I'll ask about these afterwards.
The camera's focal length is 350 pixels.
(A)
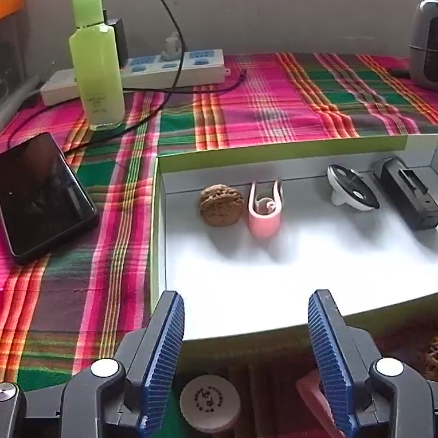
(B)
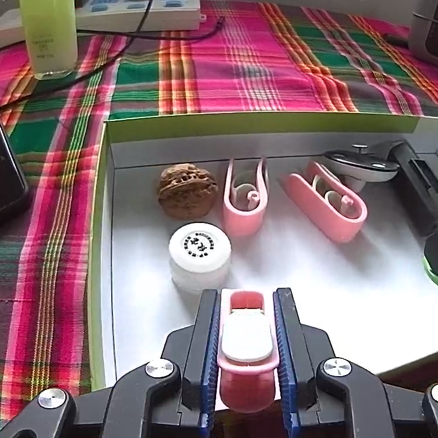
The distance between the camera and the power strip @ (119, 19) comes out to 32 cm.
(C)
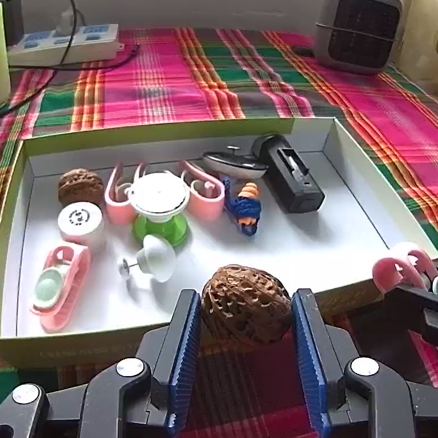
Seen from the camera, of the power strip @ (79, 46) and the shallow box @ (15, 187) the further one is the power strip.
